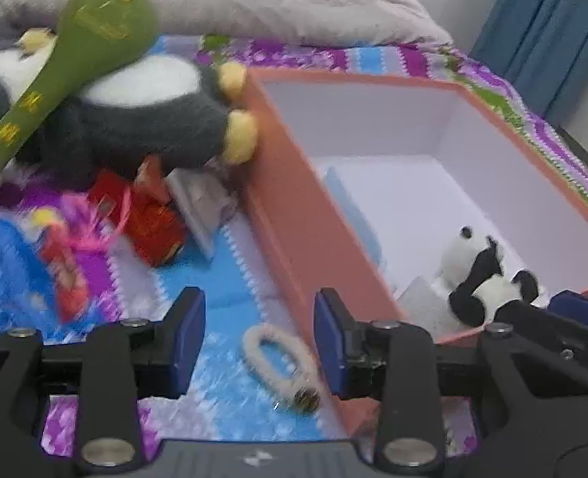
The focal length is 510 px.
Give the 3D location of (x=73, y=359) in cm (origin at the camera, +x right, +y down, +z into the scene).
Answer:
(-4.2, 2.4, 9.0)

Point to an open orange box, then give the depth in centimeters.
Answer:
[296, 224], 43.0 centimeters

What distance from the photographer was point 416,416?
0.074m

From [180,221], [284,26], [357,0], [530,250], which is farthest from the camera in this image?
[357,0]

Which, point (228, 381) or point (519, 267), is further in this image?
point (519, 267)

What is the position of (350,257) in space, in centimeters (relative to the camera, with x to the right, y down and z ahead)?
(4.0, 1.3, 36.1)

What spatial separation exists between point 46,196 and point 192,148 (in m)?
0.152

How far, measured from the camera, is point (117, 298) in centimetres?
40.8

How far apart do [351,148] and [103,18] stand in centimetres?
34.3

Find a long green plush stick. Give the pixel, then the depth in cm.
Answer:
(8,141), 37.4 cm

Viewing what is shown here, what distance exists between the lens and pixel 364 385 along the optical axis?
0.107 m

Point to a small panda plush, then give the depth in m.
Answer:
(484,275), 0.469 m

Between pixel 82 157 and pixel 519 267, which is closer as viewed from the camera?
pixel 82 157

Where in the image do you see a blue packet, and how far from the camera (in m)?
(16, 271), 0.327 m

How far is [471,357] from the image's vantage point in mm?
101

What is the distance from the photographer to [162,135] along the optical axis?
438 millimetres

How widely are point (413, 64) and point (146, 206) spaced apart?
26.49 inches

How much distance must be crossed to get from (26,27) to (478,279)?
621mm

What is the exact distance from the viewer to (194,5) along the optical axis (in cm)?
68.5

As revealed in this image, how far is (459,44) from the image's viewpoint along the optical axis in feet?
7.938

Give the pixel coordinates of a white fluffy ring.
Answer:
[278, 356]

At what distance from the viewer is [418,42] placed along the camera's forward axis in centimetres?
98.0
